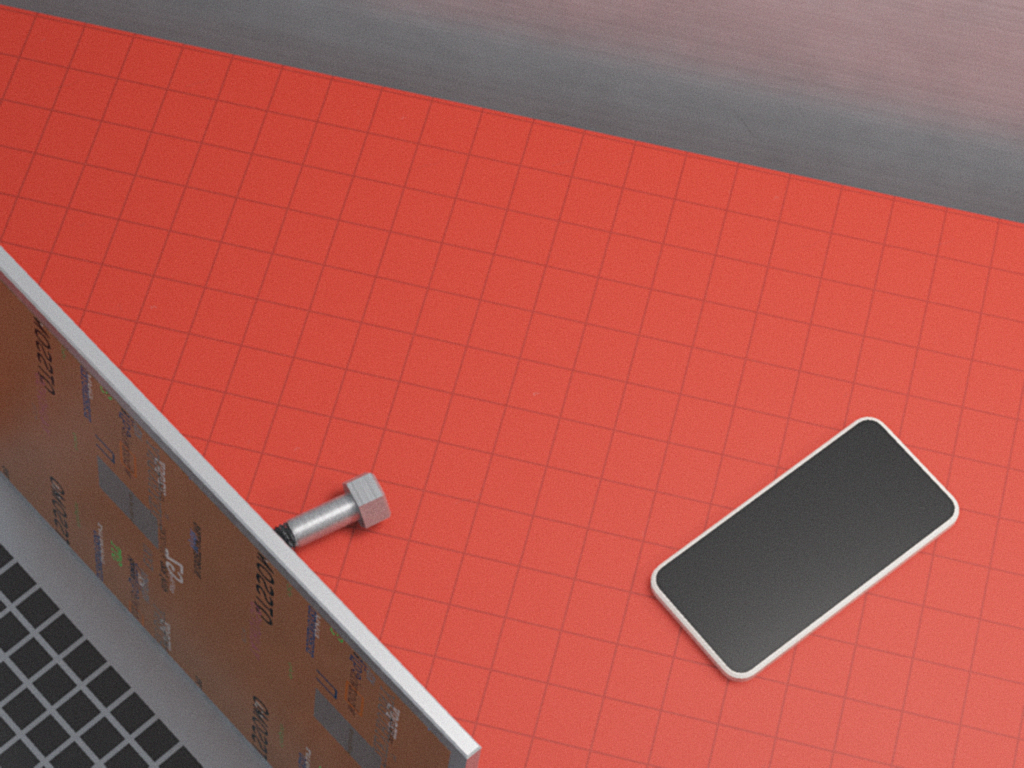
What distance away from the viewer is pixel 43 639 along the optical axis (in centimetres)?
134.2

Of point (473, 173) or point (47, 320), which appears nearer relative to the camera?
point (47, 320)

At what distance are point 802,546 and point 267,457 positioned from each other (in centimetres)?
28.2

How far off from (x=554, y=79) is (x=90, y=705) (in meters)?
0.462

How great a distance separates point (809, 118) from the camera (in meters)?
1.512

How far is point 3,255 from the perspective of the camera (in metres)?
1.197

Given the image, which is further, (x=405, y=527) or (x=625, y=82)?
(x=625, y=82)

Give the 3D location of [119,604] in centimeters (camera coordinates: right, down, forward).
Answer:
(-19.8, 11.1, 134.8)

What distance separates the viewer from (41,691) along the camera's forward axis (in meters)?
1.328

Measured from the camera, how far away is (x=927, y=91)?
146.1 cm

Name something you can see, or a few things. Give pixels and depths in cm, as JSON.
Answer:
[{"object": "phone", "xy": [803, 548], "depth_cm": 136.9}]

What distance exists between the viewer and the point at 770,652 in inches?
52.89

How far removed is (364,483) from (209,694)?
136 millimetres

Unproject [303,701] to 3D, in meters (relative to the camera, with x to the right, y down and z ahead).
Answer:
(-0.094, 0.143, 1.208)

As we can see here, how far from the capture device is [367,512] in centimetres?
136.5

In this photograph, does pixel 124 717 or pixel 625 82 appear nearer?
pixel 124 717

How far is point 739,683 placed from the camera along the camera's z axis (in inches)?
52.94

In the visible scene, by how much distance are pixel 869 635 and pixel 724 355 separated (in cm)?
17.4
